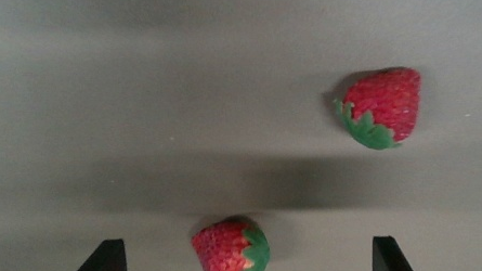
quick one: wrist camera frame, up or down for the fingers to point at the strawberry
Down.
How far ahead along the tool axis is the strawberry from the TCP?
3cm.
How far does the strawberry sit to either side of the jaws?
1cm left.
